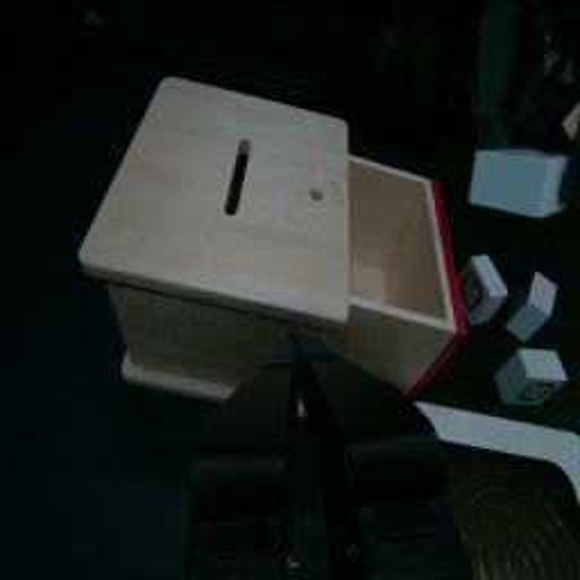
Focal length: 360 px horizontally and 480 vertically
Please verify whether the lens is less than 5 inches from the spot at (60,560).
No.
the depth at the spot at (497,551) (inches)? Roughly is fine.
Estimated at 9 inches.
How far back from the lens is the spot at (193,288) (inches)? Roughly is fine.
Depth: 7 inches.
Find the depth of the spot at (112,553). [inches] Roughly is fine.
About 8 inches from the camera.
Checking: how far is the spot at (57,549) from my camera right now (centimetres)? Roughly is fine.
21 centimetres.
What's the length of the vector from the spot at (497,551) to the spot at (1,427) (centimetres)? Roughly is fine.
33 centimetres or so.
